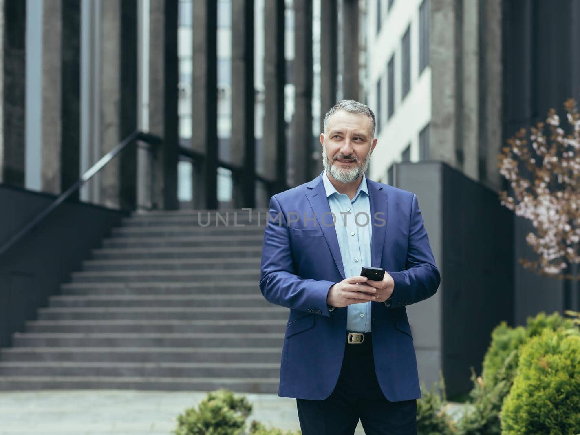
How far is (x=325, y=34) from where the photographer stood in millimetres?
32219

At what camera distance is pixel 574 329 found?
24.6ft

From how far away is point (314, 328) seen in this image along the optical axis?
11.9ft

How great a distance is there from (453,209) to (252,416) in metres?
4.12

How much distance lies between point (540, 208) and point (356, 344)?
6.89m

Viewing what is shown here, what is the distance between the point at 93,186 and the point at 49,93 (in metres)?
4.79

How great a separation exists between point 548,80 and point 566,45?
775 millimetres

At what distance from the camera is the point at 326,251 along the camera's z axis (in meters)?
3.64

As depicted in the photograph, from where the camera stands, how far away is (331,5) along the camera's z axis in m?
32.1

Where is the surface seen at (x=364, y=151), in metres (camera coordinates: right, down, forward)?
(0.28, -0.25, 3.64)

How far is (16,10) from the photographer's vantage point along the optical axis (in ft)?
42.5

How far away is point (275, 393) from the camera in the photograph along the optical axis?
1123cm

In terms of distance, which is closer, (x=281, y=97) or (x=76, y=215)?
(x=76, y=215)

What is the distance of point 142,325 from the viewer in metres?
12.6

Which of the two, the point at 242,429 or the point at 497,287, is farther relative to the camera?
the point at 497,287

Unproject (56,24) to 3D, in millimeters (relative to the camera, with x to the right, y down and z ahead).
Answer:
(-3603, -2985, 15141)

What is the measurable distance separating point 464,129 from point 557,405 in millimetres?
10503

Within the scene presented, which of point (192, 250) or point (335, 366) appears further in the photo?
point (192, 250)

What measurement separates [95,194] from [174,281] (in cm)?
676

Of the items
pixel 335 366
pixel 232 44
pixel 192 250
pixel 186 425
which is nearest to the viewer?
pixel 335 366

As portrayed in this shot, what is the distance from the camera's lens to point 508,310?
50.5ft

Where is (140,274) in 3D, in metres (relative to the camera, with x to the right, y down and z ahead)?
(-2.15, 0.82, 14.02)

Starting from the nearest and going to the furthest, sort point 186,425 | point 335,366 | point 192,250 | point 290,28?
point 335,366
point 186,425
point 192,250
point 290,28
